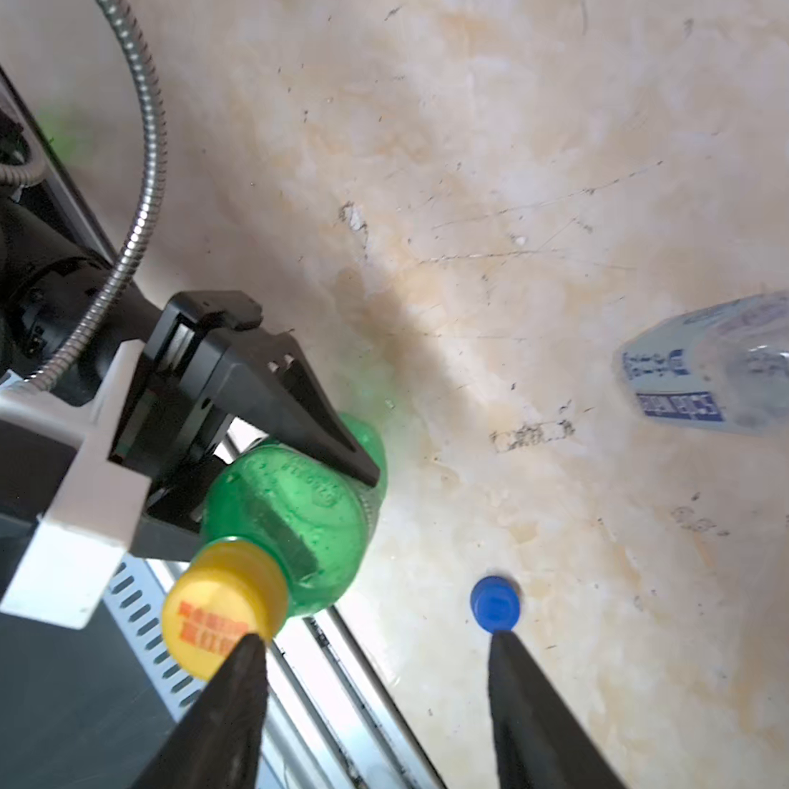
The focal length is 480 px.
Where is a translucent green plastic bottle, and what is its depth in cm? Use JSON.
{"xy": [280, 501], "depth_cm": 17.1}
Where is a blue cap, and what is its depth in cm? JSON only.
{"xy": [495, 602], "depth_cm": 32.3}
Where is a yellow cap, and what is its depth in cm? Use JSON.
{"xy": [227, 599], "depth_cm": 12.6}
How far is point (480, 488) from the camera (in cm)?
33.7
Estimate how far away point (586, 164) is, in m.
0.34
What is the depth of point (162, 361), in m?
0.18
